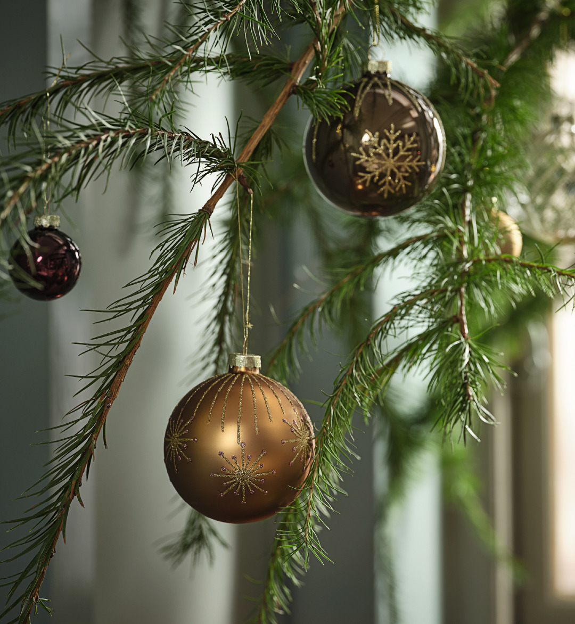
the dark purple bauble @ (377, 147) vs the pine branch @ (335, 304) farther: pine branch
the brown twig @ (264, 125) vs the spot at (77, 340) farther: spot at (77, 340)
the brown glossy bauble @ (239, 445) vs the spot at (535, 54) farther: spot at (535, 54)
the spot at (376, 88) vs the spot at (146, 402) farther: spot at (146, 402)
